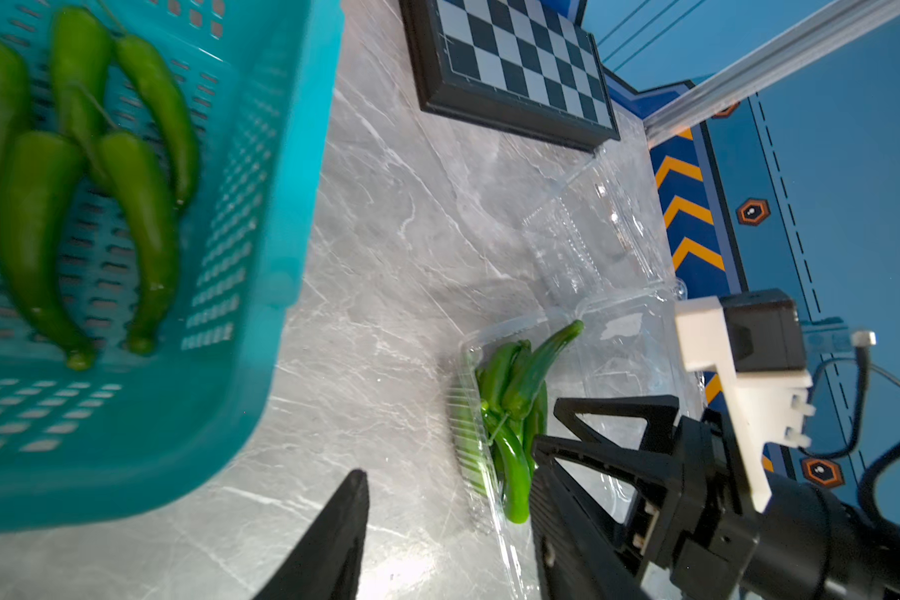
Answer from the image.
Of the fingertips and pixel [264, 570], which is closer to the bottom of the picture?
pixel [264, 570]
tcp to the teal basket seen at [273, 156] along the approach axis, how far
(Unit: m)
0.084
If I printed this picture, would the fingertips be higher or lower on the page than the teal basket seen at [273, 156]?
lower
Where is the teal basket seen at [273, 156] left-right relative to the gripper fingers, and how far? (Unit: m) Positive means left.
0.073
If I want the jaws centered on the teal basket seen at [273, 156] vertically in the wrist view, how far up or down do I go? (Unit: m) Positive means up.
0.074
